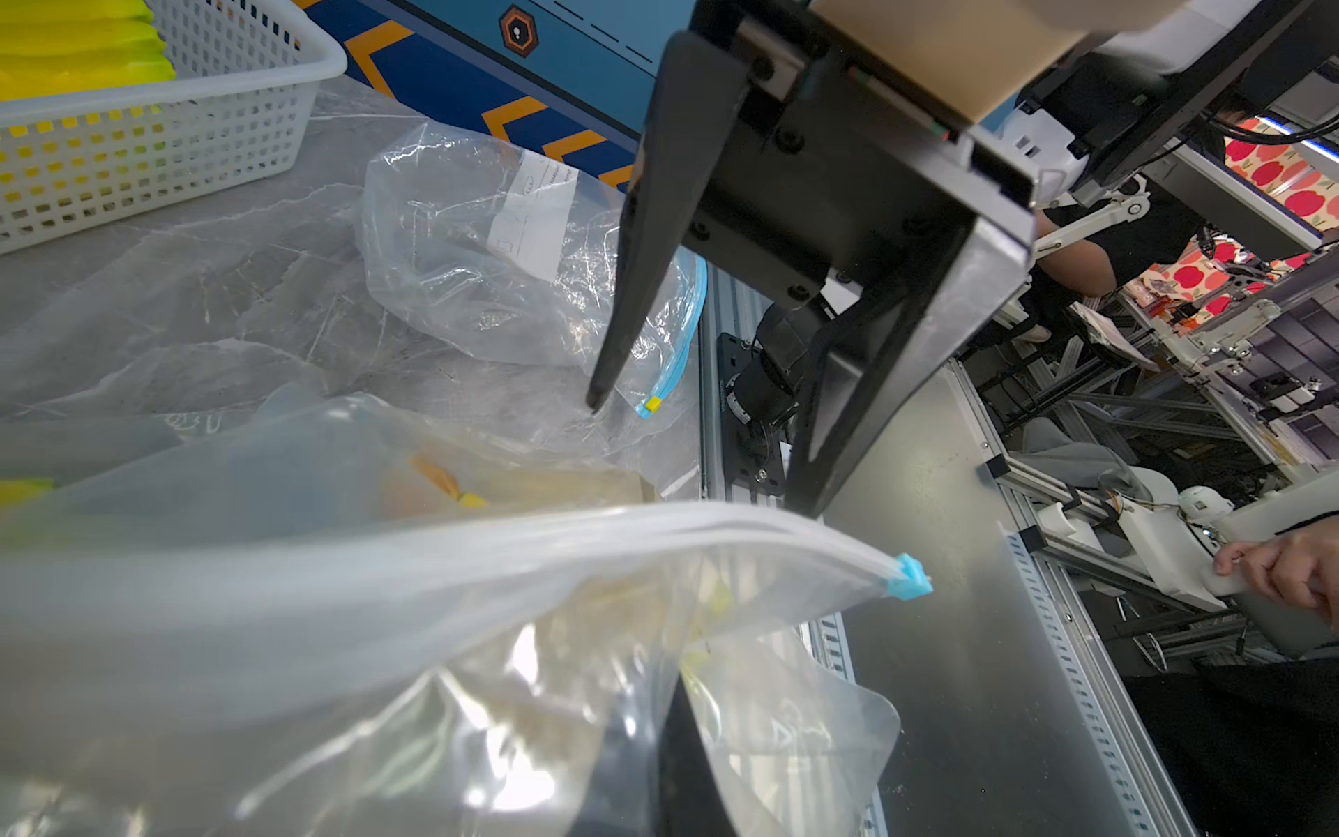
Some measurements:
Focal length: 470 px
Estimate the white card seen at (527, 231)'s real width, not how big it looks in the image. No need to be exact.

About 5 centimeters

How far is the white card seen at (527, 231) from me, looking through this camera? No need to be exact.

About 36 centimeters

